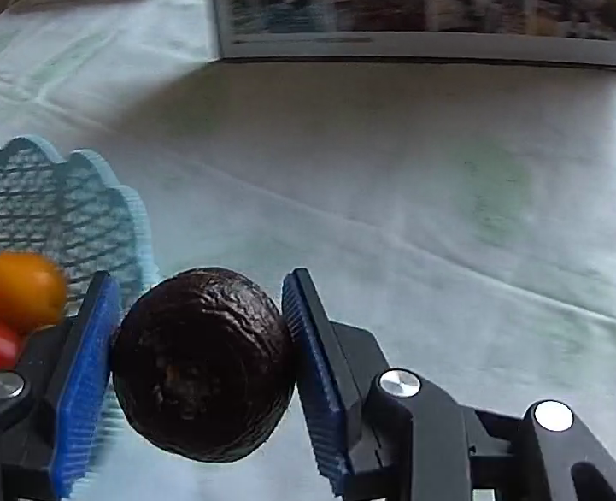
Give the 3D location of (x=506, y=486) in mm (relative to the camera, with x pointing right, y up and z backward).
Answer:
(34, -40, -78)

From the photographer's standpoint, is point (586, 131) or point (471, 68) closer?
point (586, 131)

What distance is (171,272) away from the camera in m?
0.238

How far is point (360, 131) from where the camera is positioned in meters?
0.284

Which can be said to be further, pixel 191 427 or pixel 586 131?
pixel 586 131

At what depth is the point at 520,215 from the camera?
0.780ft

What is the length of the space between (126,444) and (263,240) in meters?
0.110

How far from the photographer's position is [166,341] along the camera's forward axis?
0.335ft

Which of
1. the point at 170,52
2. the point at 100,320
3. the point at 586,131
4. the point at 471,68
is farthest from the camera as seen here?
the point at 170,52

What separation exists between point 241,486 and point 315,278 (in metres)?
0.094

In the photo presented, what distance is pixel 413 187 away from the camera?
0.256m

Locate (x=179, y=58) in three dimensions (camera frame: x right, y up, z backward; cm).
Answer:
(-9.1, 13.8, -35.2)

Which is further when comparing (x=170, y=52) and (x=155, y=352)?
(x=170, y=52)

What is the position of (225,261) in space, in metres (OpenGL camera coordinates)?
(-0.037, -0.005, -0.240)

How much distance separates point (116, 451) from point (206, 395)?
0.369ft

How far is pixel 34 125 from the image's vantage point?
1.060 ft

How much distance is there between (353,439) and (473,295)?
0.152 metres

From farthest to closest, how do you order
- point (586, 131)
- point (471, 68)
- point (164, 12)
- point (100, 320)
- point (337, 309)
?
point (164, 12), point (471, 68), point (586, 131), point (337, 309), point (100, 320)

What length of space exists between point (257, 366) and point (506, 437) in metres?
0.049

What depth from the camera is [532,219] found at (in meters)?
0.235

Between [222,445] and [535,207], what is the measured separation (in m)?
0.194

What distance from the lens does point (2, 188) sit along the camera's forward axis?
23.2 centimetres

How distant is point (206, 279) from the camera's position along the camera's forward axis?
4.32 inches
